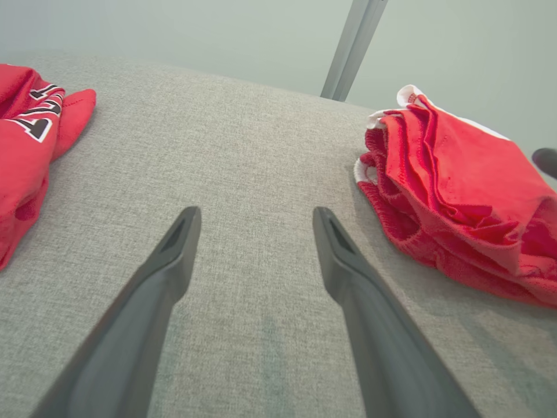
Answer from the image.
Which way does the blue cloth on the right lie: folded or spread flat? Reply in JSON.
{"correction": "The cloth on the right is red, not blue.", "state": "folded"}
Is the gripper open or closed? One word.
Open
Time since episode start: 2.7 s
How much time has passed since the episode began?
2.7 s have passed since the episode began.
Find the distance between the garment located at (x=463, y=197) and the camera. Give it in inches.
7.2 in
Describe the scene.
Two dark gripper fingers reach over a grey, fabric-like surface. A red cloth with dark, white-edged lettering is partly visible on the left, and a bundle of red cloth with some white edging sits on the right. A pale wall and a grey metal post are behind.
From the viewpoint of this shot, is the spot at pixel (x=203, y=97) under 30 in away? (yes/no)
Yes
